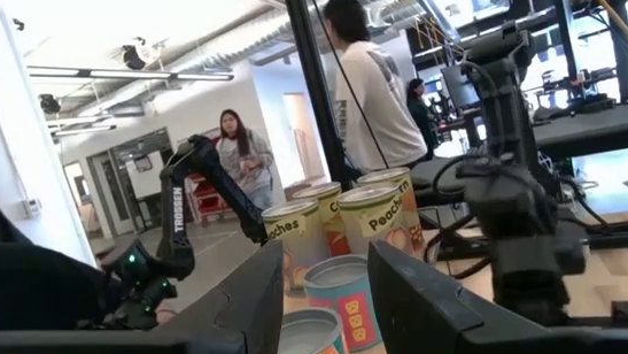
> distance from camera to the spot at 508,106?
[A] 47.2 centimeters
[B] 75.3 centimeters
[A]
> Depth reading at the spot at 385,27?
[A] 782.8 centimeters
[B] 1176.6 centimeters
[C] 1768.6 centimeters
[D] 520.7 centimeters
[D]
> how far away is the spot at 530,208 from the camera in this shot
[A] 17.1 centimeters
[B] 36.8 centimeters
[B]
